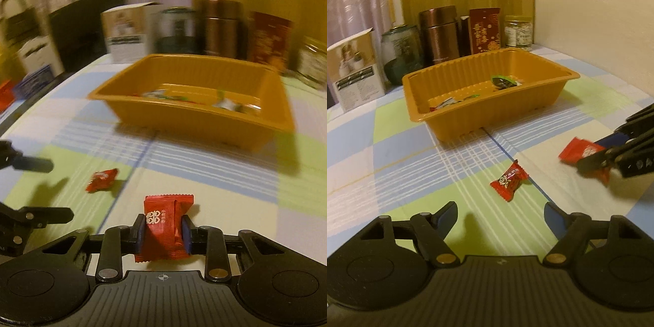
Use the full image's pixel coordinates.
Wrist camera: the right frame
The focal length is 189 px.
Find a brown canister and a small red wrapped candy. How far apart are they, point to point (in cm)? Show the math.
Brown canister: at (439, 38), depth: about 41.6 cm
Small red wrapped candy: at (509, 180), depth: about 19.8 cm
Gap across the image: about 39.4 cm
Depth gap = 41.6 - 19.8 = 21.8 cm
Straight-line distance = sqrt(gap across the image^2 + depth gap^2) = sqrt(39.4^2 + 21.8^2) = 45.0 cm
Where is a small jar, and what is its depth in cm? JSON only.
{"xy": [519, 31], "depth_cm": 52.5}
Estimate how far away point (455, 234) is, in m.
0.17
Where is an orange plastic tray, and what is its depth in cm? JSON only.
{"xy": [481, 118], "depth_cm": 26.0}
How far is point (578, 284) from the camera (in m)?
0.05
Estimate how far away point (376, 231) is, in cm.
7.6
